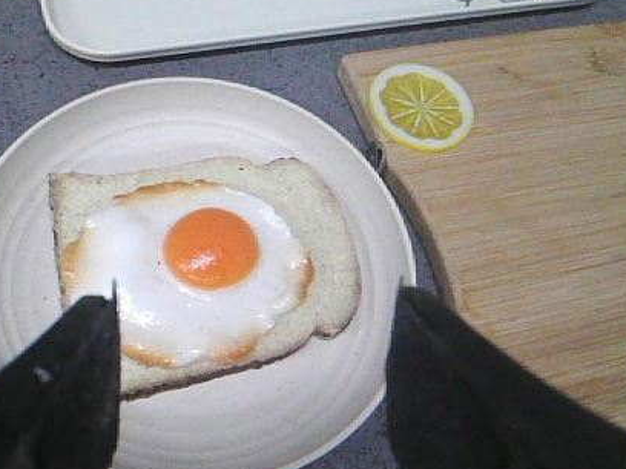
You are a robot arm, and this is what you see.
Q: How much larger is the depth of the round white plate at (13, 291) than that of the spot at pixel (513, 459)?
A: ~9.4 in.
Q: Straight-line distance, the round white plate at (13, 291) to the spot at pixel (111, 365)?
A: ~9.4 in.
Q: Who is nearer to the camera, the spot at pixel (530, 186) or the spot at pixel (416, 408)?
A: The spot at pixel (416, 408).
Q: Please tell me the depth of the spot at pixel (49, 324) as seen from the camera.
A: ~12.7 in.
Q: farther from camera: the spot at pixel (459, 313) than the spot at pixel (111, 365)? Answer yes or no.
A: Yes.
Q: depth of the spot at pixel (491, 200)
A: ~15.5 in.
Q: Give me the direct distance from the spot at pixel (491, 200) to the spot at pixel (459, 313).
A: ~2.8 in.
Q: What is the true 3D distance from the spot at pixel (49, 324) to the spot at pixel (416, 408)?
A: ~9.9 in.
